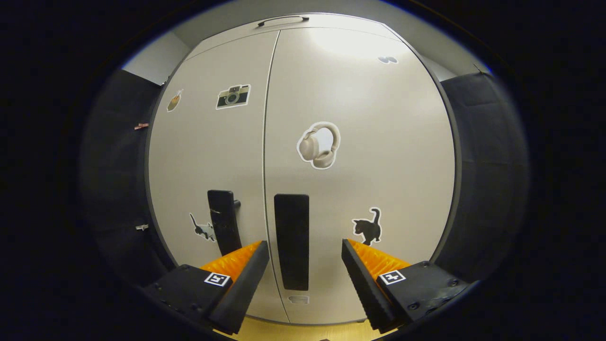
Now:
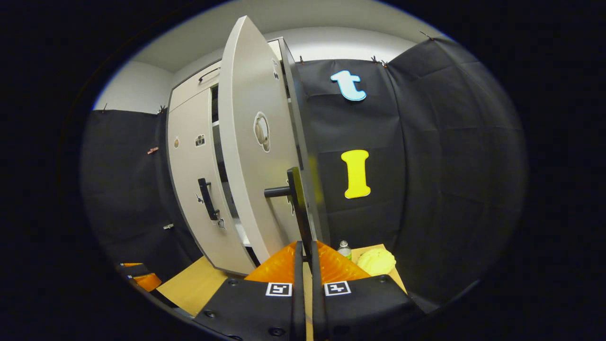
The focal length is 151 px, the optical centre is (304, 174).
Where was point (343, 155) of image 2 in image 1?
hidden
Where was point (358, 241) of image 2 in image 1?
hidden
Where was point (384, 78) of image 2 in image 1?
hidden
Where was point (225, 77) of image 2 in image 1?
moved
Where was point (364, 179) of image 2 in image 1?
hidden
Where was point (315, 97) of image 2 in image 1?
hidden
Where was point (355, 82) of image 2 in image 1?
hidden
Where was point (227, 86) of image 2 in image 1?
moved
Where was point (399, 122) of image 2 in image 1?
hidden
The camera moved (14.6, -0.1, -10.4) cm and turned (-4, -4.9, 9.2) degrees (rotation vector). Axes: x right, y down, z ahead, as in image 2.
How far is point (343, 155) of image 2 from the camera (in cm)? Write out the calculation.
Match in image 1: hidden, so can't triangulate
Estimated depth ≈ 73.4 cm
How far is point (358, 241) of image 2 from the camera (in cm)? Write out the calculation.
Match in image 1: hidden, so can't triangulate
Estimated depth ≈ 81.3 cm
